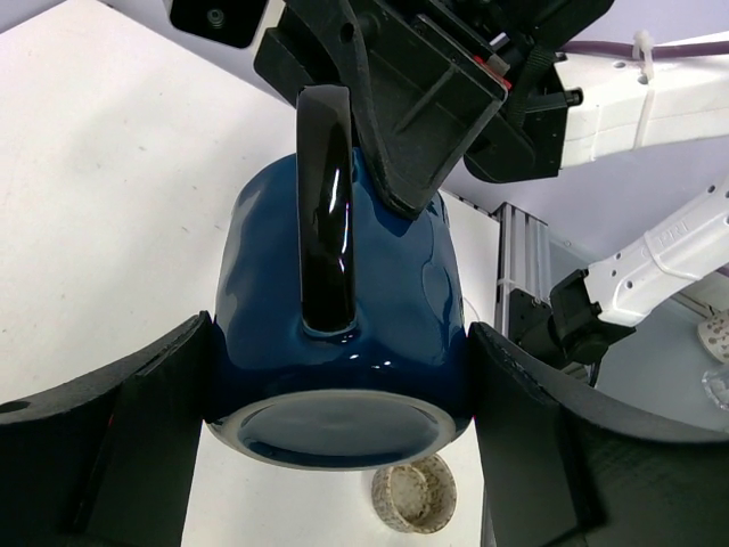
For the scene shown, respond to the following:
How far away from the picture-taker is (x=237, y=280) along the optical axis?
12.7 centimetres

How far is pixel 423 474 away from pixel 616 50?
0.387m

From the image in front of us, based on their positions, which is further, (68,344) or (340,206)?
(68,344)

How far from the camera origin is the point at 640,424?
0.068m

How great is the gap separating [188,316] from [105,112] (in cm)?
27.9

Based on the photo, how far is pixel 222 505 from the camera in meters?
0.360

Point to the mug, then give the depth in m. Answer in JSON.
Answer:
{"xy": [414, 495], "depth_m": 0.425}

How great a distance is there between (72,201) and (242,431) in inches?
16.71

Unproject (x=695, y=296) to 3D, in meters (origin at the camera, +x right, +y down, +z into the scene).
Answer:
(0.663, 0.041, 0.879)

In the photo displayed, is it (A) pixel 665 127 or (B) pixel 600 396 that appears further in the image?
(A) pixel 665 127

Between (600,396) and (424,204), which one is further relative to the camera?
(424,204)

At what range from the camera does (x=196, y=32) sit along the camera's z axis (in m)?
0.212

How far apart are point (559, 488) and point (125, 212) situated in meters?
0.485

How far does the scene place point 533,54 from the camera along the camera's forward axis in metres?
0.245

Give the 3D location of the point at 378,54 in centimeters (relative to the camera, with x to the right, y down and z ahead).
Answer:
(0.6, -8.9, 17.8)

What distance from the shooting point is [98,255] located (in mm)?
424

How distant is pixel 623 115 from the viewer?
0.269 m

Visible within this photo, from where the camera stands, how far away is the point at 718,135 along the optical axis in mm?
277
